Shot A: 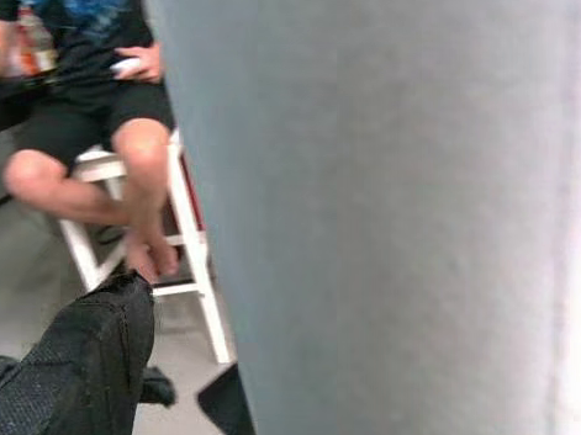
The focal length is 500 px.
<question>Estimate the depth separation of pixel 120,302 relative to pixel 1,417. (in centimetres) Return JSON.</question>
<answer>{"result_cm": 3}</answer>
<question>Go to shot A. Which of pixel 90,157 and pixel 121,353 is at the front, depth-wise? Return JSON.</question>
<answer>{"result": "pixel 121,353"}</answer>
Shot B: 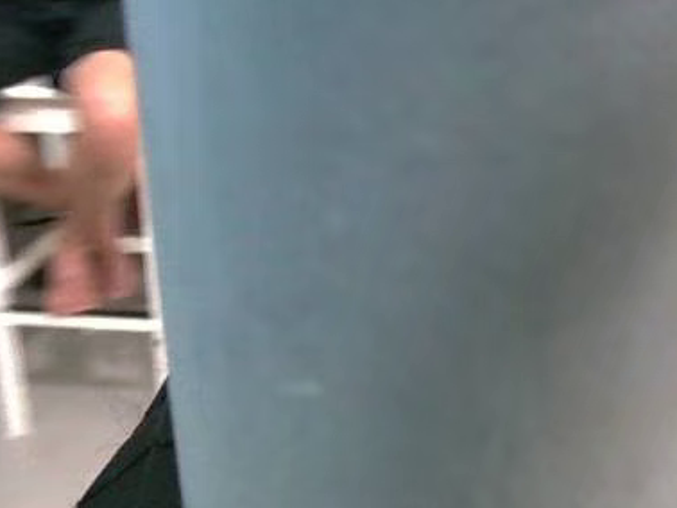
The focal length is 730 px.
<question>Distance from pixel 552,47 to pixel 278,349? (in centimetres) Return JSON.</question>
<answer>{"result_cm": 3}</answer>
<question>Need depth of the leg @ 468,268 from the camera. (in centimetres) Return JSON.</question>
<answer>{"result_cm": 5}</answer>
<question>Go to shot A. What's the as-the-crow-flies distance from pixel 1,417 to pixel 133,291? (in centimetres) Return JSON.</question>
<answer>{"result_cm": 4}</answer>
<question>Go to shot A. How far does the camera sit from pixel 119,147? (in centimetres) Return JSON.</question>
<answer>{"result_cm": 99}</answer>
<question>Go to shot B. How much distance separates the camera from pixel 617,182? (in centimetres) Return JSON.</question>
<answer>{"result_cm": 4}</answer>
